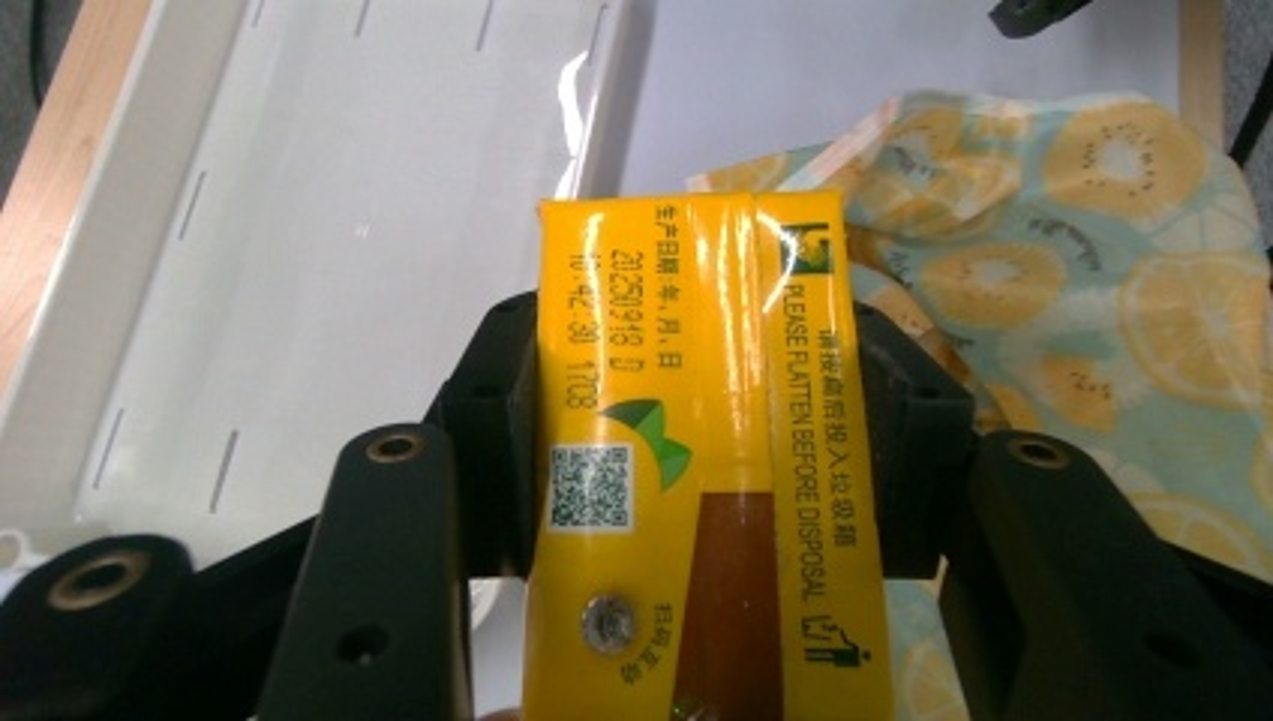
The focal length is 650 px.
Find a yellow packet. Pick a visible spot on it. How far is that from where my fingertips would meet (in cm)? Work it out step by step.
Where the fingertips would meet: pixel (665, 332), depth ≈ 10.8 cm
Yellow packet: pixel (704, 605), depth ≈ 8.2 cm
Ahead = object depth − fingertip depth = 8.2 − 10.8 = -2.6 cm
Right of the fingertips ≈ 0.4 cm
Down from the fingertips ≈ 3.5 cm
Distance = √(ahead² + right² + down²) = √((-2.6)² + 0.4² + 3.5²) = 4.4 cm
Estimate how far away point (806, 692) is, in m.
0.08
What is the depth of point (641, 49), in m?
0.31
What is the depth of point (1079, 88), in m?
0.29
